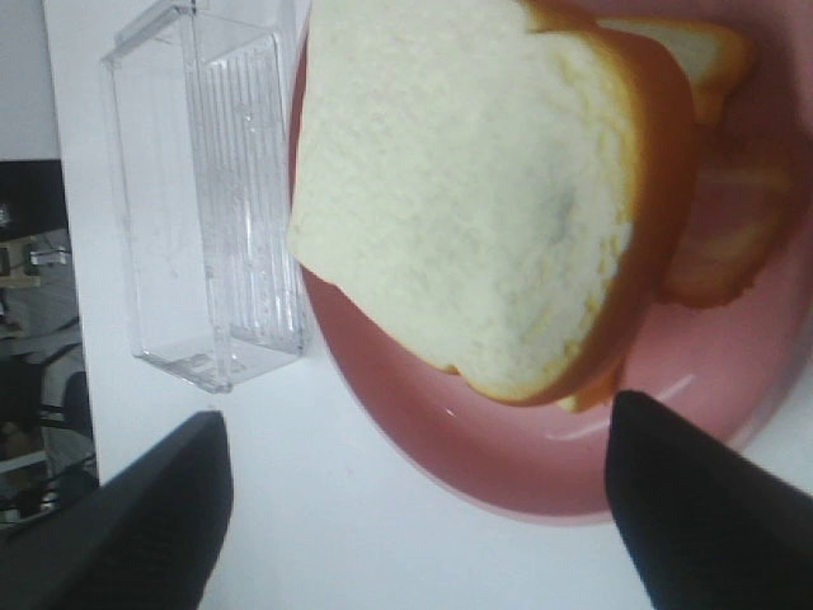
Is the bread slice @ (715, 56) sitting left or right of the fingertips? Should be right.
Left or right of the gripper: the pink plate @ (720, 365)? Hmm, right.
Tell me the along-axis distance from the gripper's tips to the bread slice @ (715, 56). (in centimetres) Still 4.9 cm.
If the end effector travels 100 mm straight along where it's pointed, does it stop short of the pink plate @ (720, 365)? no
